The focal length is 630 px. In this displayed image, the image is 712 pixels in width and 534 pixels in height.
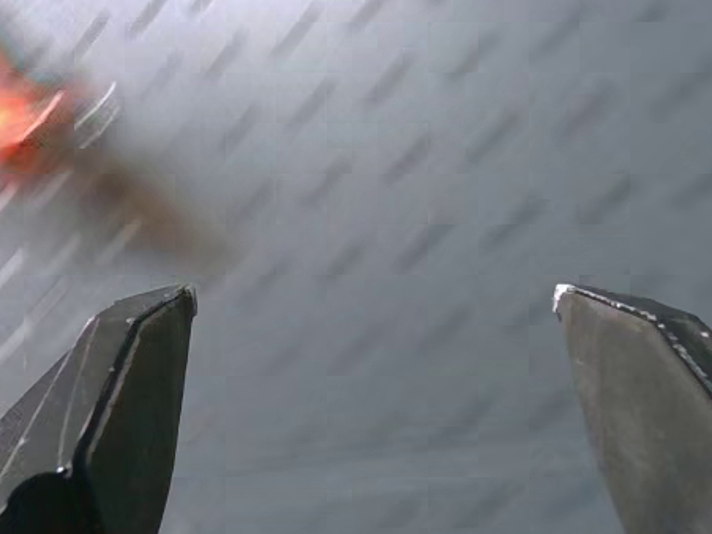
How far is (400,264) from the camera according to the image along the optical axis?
17.7 centimetres

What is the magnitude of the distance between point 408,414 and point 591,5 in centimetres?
12.8

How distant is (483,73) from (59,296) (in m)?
0.146

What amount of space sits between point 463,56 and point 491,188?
41 mm

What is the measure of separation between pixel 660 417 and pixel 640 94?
12.3 centimetres

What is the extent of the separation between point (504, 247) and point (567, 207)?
2.0 centimetres

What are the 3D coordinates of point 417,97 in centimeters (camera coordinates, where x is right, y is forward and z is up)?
(1.8, 18.7, 5.1)

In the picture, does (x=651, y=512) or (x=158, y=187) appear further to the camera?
(x=158, y=187)

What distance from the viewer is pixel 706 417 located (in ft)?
0.229

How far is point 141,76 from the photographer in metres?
0.202

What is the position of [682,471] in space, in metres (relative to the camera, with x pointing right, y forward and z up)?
(0.038, 0.074, -0.024)

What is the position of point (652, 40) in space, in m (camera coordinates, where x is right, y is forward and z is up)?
(0.083, 0.175, 0.063)

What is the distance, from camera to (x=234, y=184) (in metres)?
0.194

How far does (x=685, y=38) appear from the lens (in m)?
0.173

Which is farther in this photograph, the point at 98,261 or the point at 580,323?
the point at 98,261

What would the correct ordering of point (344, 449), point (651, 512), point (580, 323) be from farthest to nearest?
1. point (344, 449)
2. point (580, 323)
3. point (651, 512)

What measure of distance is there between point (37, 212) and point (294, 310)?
0.298ft

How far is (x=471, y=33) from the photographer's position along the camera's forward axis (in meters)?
0.186

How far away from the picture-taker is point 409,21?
190mm

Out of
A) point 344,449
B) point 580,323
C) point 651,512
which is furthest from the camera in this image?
point 344,449

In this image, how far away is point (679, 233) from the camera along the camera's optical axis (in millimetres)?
166

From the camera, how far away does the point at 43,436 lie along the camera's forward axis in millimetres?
63
